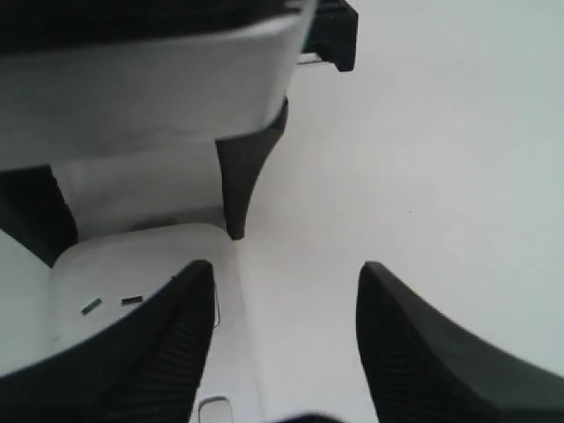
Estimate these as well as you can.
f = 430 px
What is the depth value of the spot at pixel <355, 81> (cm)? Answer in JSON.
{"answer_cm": 22.4}
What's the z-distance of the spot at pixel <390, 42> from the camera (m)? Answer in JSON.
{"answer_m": 0.231}
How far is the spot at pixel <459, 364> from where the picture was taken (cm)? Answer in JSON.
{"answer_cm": 6.8}
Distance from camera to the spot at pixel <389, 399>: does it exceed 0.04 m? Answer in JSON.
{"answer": true}
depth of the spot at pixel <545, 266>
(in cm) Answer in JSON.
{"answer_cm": 20.5}
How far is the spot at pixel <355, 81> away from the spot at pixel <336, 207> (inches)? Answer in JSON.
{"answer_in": 2.7}
